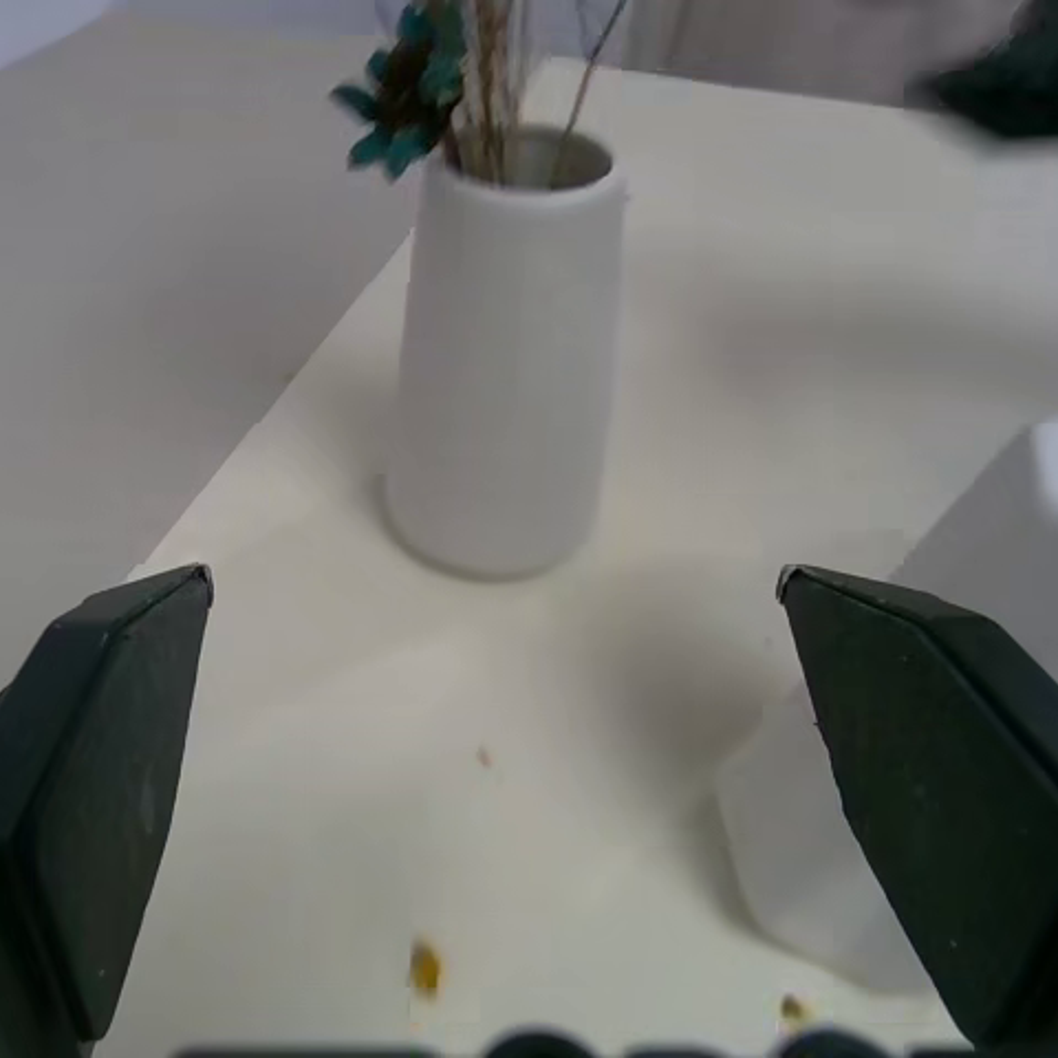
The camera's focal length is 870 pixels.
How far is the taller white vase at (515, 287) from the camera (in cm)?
28.7
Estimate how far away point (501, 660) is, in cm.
30.5
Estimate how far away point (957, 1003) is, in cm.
7.1
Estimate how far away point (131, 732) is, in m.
0.076
